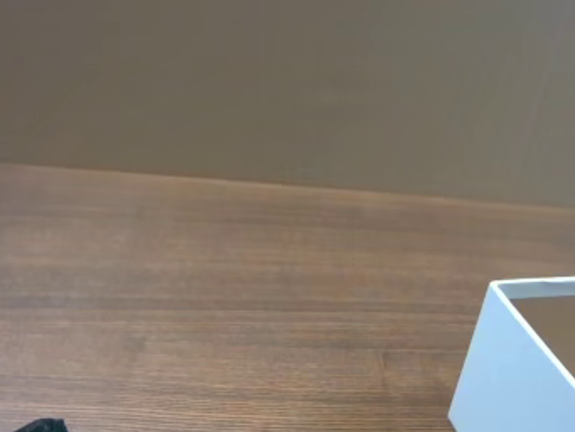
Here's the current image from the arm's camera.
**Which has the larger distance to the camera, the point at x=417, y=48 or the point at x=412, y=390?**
Probably the point at x=417, y=48.

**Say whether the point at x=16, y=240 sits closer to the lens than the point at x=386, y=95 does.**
Yes

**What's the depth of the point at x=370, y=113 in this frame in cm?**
Looks like 57.1 centimeters.

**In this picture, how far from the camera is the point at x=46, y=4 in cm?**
52.9 centimeters from the camera.

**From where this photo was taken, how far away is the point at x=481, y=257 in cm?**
Roughly 50.2 centimeters.

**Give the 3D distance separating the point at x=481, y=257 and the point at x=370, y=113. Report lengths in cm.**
Somewhere around 18.7 centimeters.

